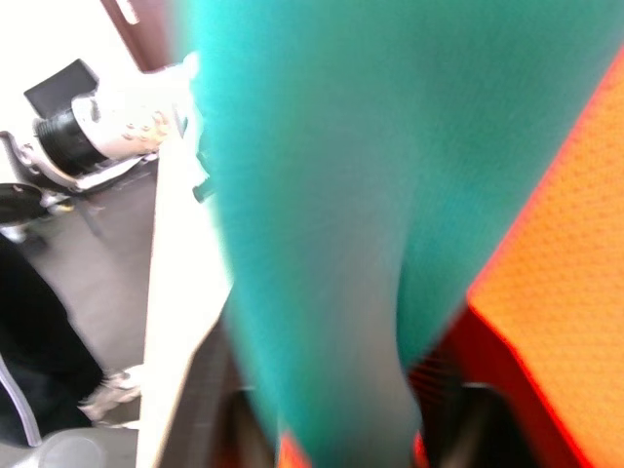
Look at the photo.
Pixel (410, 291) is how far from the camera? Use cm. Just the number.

6.1

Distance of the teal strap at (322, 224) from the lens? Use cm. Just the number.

5.6

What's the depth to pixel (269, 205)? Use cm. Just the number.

5.3

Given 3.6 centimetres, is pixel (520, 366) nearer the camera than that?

no

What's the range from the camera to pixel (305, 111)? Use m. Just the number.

0.053

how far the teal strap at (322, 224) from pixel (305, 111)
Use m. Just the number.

0.016

